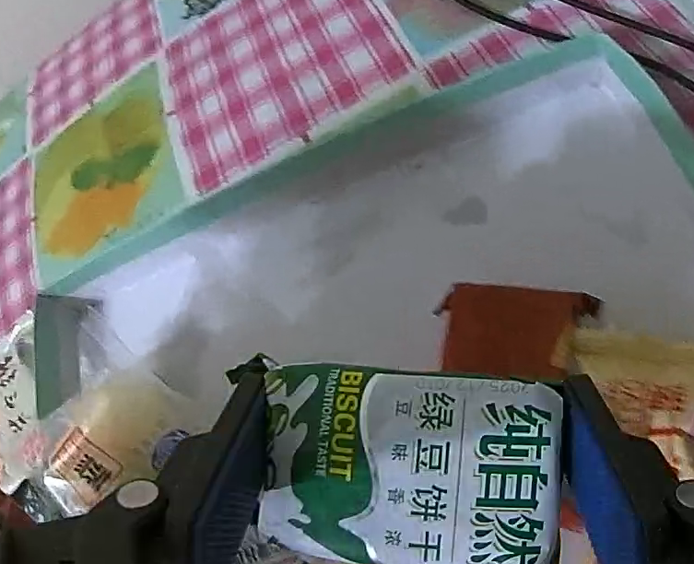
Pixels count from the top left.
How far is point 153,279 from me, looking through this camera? 26.2 centimetres.
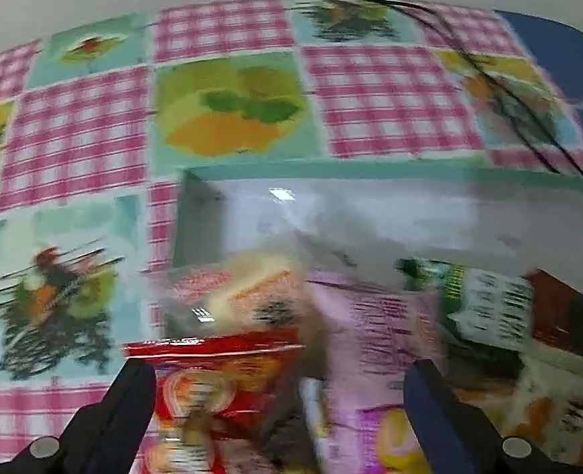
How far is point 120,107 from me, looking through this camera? 28.3 centimetres.
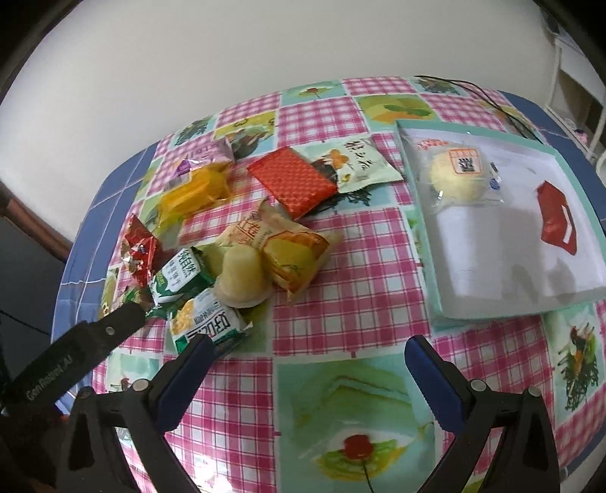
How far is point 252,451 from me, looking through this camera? 13.4 centimetres.
